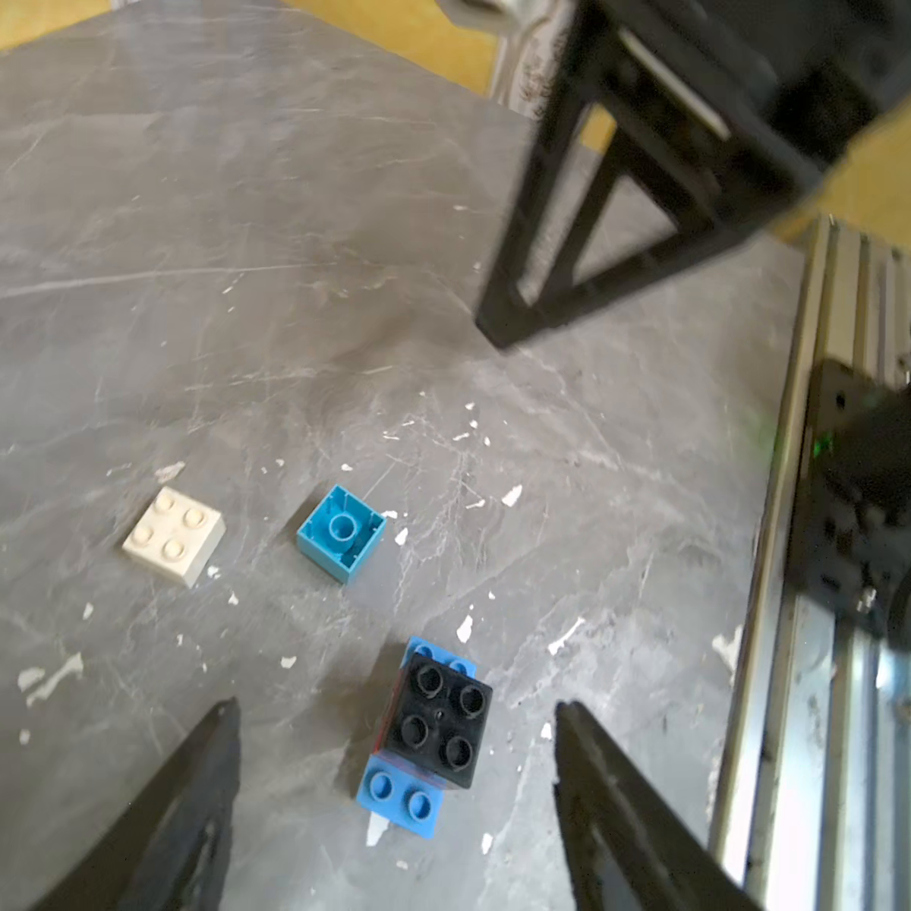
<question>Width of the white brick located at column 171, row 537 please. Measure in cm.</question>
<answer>3.6 centimeters.</answer>
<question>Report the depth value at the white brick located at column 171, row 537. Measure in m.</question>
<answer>0.233 meters.</answer>
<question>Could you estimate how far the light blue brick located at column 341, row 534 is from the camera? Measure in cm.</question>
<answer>25.3 centimeters.</answer>
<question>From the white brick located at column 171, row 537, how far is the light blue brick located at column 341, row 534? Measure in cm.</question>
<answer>7.8 centimeters.</answer>
